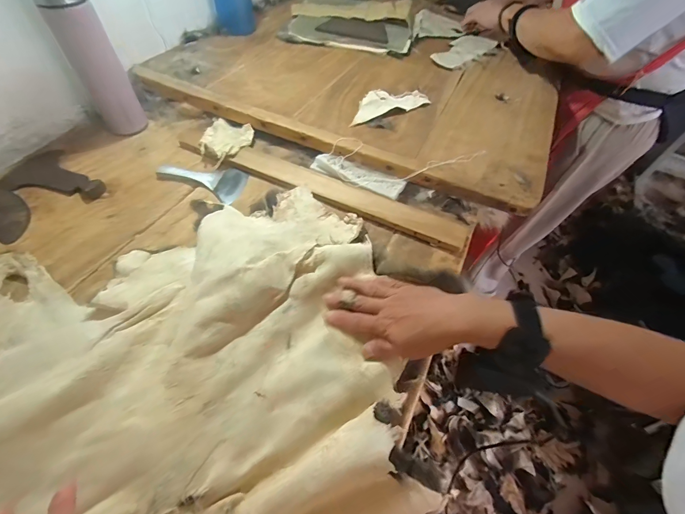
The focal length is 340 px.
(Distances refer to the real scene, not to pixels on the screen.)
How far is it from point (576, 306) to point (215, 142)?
172.2cm

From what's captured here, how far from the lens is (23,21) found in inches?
20.79

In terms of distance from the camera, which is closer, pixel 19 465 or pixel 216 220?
pixel 19 465

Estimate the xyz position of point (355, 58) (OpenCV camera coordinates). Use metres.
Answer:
(0.030, -0.444, 0.751)

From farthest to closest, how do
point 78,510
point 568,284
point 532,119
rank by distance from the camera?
point 568,284, point 532,119, point 78,510

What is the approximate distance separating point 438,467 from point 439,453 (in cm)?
4.0

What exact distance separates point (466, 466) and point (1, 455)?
1193 mm

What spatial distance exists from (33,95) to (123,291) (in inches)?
16.74

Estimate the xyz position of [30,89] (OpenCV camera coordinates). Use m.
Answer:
(-0.504, -0.270, 0.560)

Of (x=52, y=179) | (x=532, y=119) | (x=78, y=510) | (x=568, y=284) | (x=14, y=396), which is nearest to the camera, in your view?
(x=78, y=510)

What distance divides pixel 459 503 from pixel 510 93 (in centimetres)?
118.9

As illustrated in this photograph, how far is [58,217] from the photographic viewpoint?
50.0 cm

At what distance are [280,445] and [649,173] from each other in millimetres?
2671

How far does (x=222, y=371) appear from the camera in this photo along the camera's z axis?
35.7cm

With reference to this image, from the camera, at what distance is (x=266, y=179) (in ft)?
1.812

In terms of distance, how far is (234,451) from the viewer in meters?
0.316

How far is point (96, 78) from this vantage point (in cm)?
54.1

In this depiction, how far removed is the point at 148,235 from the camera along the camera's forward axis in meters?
0.487

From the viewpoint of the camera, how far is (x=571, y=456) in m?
1.189

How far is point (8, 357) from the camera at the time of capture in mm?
367

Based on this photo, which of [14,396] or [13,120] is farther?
[13,120]

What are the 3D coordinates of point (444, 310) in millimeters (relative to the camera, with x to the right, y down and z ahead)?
(94, 50, 315)

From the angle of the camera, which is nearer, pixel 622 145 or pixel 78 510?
pixel 78 510
